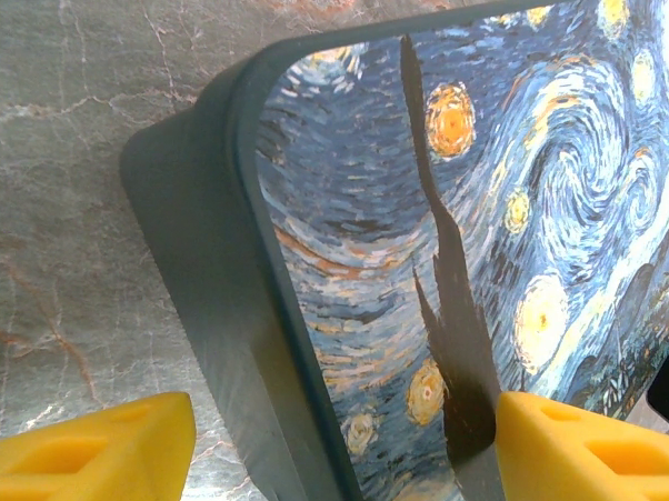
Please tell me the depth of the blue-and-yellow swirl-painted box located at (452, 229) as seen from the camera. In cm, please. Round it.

About 8 cm.

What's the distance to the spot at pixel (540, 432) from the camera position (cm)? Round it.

About 7 cm.

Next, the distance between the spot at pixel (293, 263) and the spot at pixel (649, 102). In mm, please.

About 121 mm.

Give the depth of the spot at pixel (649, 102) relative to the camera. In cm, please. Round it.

About 12 cm.

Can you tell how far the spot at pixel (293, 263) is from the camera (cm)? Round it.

About 6 cm.

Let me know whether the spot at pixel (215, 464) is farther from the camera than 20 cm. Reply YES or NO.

NO.

